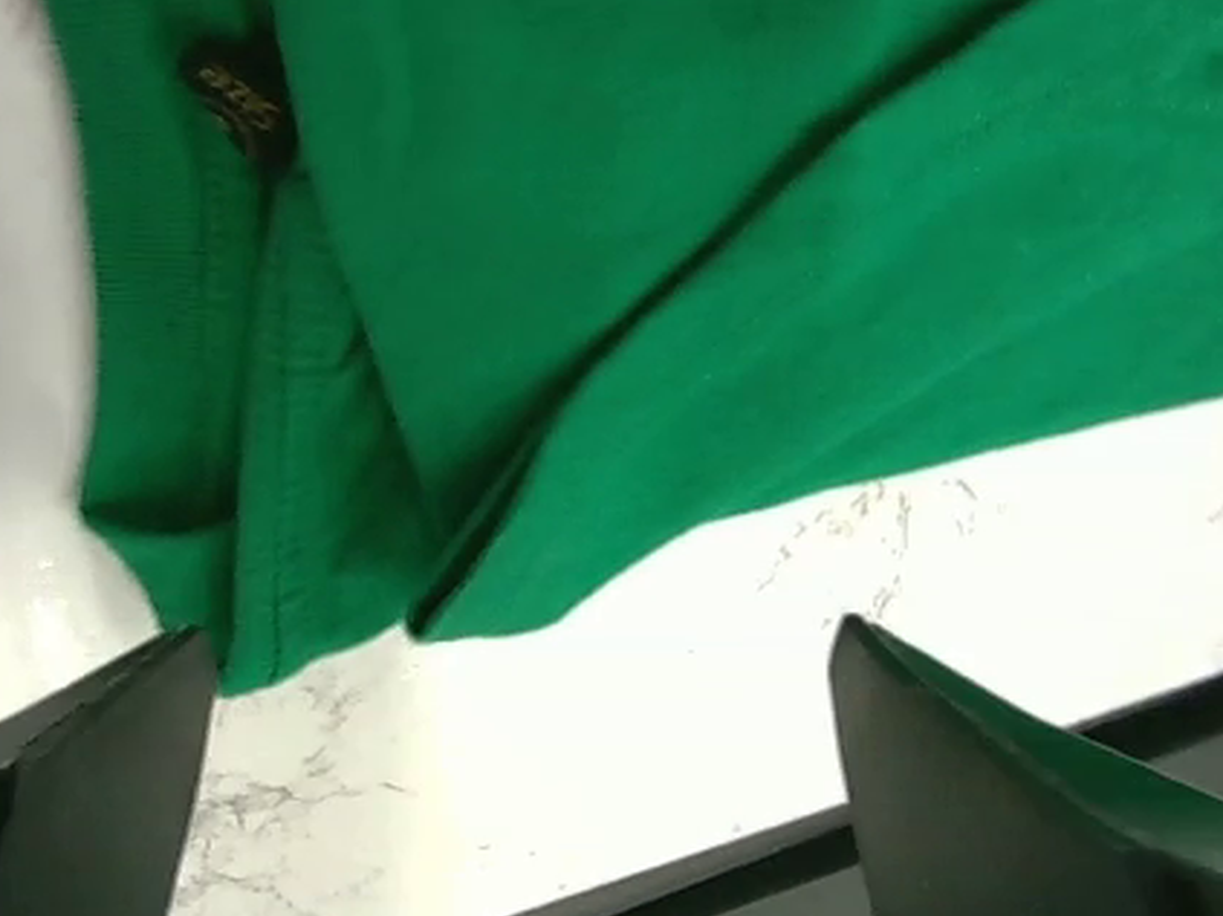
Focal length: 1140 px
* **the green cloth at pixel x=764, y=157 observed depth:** 174 millimetres.
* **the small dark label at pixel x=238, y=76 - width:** 10 millimetres.
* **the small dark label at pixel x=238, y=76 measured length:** 16 millimetres.
